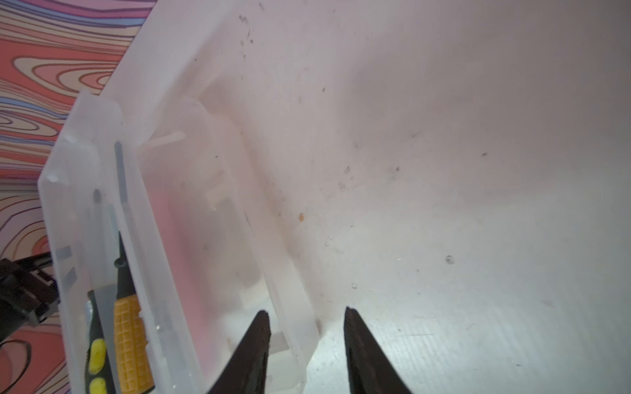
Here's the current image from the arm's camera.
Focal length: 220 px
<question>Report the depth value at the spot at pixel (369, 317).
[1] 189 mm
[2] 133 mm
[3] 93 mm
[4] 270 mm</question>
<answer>1</answer>
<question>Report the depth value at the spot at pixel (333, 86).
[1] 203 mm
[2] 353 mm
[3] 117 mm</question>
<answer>1</answer>
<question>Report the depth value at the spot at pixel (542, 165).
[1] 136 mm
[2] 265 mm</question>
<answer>1</answer>
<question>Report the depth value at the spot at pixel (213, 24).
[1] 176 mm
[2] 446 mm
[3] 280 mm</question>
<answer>3</answer>
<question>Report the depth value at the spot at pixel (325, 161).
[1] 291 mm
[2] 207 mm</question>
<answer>2</answer>
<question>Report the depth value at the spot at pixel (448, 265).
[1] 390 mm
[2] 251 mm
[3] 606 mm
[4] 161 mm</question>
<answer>4</answer>
